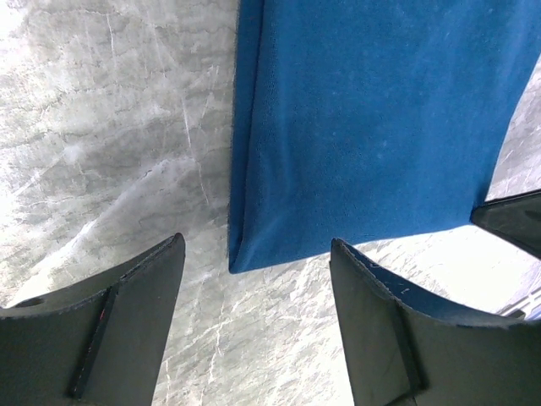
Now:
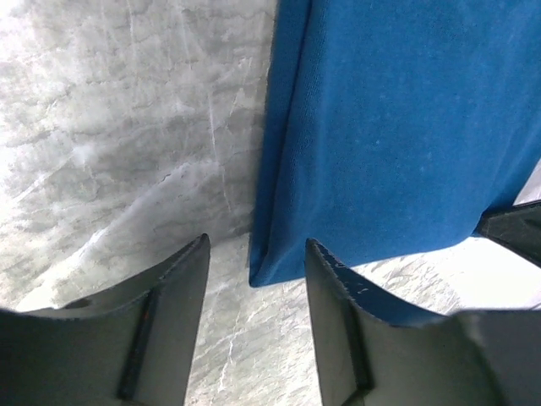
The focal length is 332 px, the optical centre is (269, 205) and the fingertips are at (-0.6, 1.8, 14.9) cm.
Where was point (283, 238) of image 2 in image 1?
[256, 226]
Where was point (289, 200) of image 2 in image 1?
[258, 190]
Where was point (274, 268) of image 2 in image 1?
[249, 254]
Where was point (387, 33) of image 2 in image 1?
[334, 37]
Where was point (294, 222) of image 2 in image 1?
[265, 211]
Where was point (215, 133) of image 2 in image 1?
[190, 132]
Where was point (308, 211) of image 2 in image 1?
[277, 200]
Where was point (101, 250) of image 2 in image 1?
[91, 241]
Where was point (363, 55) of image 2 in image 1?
[314, 57]
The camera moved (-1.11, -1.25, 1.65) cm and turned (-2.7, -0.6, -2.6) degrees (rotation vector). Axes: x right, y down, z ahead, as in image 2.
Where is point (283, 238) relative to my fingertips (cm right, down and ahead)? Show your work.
In image 1: (256, 226)
Lens distortion: small
Without the rotation = (256, 226) rotated by (2.7, 0.6, 2.6) degrees = (259, 210)
Parallax in y = 210 - 238 = -28 px
Pixels from centre = 210 - 205 = 5 px
Depth = (focal length * move down - pixels from centre * move ahead) / parallax = (332 * (-1.25) - 5 * 1.65) / (-28) = (-415 - 8.25) / (-28) = -423.25 / (-28) = 15.1 cm
Right of the camera = (x - centre x) * depth / focal length = (283 - 269) * 15.1 / 332 = 0.6 cm
Down from the camera = (y - centre y) * depth / focal length = (238 - 205) * 15.1 / 332 = 1.5 cm
Offset = (right, down, depth) - fingertips = (0.6, 1.5, 15.1) - (-0.6, 1.8, 14.9) = (1.2, -0.3, 0.2) cm
Would the fingertips close on that exact spot? yes
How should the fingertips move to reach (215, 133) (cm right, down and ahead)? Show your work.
In image 1: (190, 132)
Lens distortion: small
Without the rotation = (190, 132) rotated by (2.7, 0.6, 2.6) degrees = (197, 112)
Parallax in y = 112 - 133 = -21 px
Pixels from centre = 112 - 205 = -93 px
Depth = (focal length * move down - pixels from centre * move ahead) / parallax = (332 * (-1.25) - (-93) * 1.65) / (-21) = (-415 - (-153.45)) / (-21) = -261.55 / (-21) = 12.5 cm
Right of the camera = (x - centre x) * depth / focal length = (215 - 269) * 12.5 / 332 = -2.0 cm
Down from the camera = (y - centre y) * depth / focal length = (133 - 205) * 12.5 / 332 = -2.7 cm
Offset = (right, down, depth) - fingertips = (-2.0, -2.7, 12.5) - (-0.6, 1.8, 14.9) = (-1.4, -4.5, -2.4) cm
Would the fingertips close on that exact spot? no
